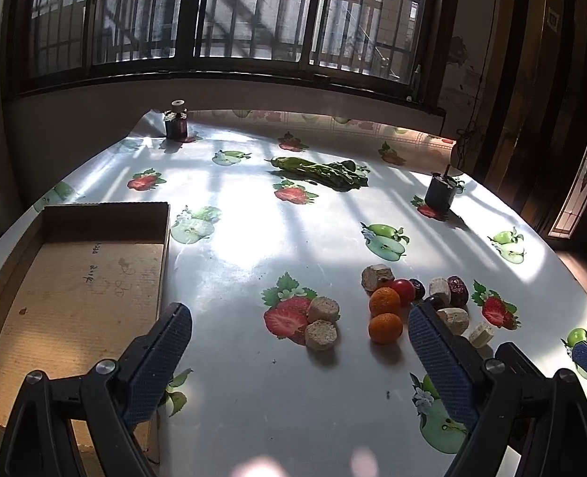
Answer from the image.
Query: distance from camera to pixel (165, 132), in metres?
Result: 0.670m
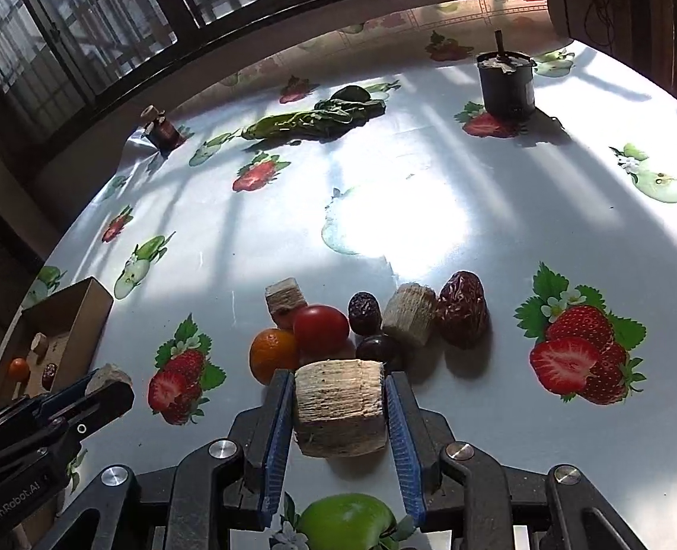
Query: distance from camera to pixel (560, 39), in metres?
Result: 0.402m
